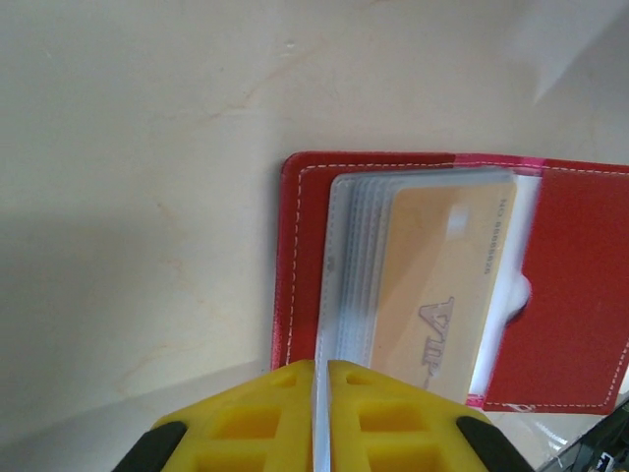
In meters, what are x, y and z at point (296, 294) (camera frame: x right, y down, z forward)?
(-0.005, 0.014, 0.095)

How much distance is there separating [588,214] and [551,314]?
0.132 feet

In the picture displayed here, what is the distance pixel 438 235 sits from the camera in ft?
0.336

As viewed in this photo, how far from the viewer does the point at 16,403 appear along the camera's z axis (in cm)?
7.2

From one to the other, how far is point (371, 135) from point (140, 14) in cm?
5.8

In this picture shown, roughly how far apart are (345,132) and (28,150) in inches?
2.53

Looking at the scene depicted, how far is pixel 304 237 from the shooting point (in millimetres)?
91

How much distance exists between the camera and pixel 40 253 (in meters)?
0.067

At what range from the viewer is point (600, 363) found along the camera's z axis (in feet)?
0.518

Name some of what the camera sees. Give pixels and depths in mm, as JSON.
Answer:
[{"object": "open card holder", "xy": [575, 295], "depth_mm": 149}, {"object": "top credit card", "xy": [441, 286], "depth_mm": 110}]

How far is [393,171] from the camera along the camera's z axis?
9.8cm

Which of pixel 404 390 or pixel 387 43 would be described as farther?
pixel 387 43

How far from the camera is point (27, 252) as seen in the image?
2.58 inches

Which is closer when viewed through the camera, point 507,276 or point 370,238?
point 370,238

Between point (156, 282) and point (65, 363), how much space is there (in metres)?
0.023

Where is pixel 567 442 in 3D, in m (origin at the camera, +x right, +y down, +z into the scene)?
(0.203, 0.166, 0.307)

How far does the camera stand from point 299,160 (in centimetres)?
8.7

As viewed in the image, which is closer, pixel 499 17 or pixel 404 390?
pixel 404 390
